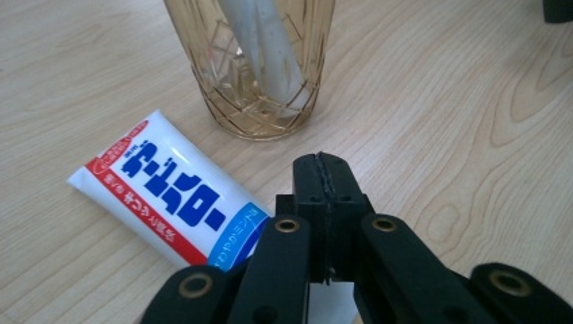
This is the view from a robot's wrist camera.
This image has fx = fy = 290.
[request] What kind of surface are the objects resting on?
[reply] They are resting on a light surface with a wood-grain look.
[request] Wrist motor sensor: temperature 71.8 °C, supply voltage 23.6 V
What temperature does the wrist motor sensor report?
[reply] The wrist motor sensor reports a temperature of 71.8 °C.
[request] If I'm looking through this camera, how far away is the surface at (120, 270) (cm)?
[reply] about 13.8 cm
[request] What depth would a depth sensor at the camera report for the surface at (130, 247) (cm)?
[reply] about 14.4 cm
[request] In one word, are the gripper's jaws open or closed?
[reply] Closed
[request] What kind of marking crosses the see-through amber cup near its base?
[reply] Thin crisscrossing lines
